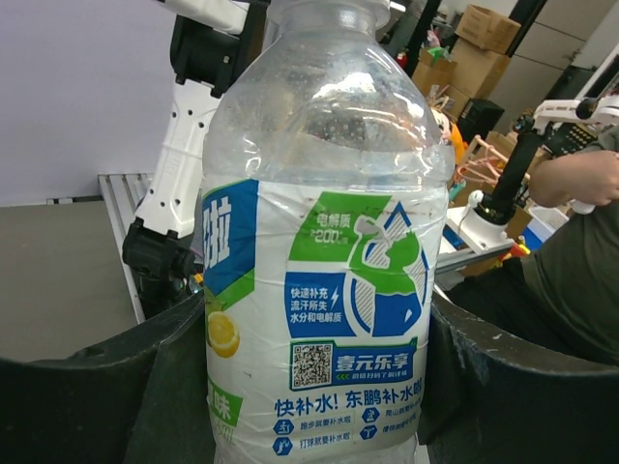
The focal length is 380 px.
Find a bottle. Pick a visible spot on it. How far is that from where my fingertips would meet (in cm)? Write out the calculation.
Where the fingertips would meet: at (316, 281), depth ≈ 14.9 cm
Bottle: at (327, 163), depth ≈ 7.6 cm
Ahead = object depth − fingertip depth = 7.6 − 14.9 = -7.3 cm
Right of the fingertips ≈ 0.2 cm
Down from the fingertips ≈ -3.3 cm
Distance = √(ahead² + right² + down²) = √((-7.3)² + 0.2² + (-3.3)²) = 8.0 cm
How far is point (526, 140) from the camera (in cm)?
87.9
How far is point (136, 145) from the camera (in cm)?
74.3
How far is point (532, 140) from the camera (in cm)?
87.5
